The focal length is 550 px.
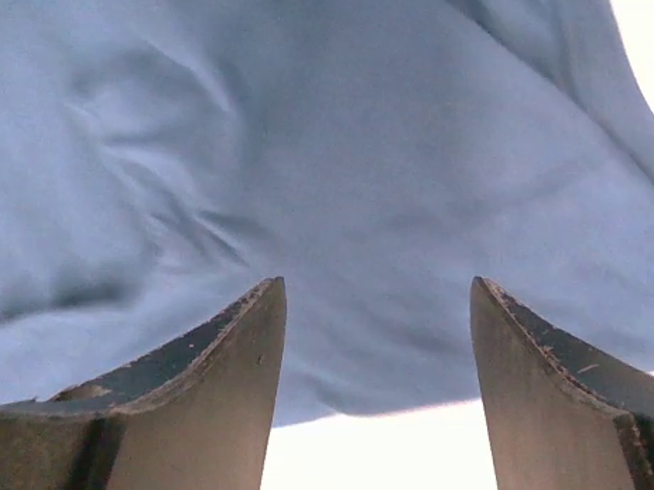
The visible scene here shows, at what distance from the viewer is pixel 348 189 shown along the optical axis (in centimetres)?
24.1

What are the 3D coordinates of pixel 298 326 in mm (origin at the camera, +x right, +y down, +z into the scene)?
(-13, 39, 267)

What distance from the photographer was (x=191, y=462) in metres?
0.080

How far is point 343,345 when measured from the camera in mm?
263

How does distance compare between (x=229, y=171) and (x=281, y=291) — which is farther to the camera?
(x=229, y=171)

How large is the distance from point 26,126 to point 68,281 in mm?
81

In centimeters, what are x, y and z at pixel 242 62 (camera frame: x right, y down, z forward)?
(-3.6, -7.8, 23.9)

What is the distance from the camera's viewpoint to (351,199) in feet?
0.793

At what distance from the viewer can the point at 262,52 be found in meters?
0.235

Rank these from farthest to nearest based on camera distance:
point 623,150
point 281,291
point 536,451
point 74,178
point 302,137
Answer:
point 74,178
point 302,137
point 623,150
point 281,291
point 536,451

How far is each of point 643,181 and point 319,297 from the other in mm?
146

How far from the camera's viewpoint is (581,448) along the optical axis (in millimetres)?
67

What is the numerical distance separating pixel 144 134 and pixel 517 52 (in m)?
0.170

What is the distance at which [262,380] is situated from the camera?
0.405ft

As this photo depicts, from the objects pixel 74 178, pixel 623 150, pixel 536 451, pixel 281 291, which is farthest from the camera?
pixel 74 178

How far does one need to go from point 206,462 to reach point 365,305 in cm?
17.0

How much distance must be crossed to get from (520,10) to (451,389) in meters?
0.164

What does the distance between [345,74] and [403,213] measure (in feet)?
0.207

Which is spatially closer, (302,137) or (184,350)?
(184,350)

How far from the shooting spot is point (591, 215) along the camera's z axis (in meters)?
0.209

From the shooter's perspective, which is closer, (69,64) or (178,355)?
(178,355)

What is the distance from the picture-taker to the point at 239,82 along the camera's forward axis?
242 millimetres

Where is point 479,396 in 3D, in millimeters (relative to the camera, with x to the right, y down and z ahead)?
(70, 69, 249)
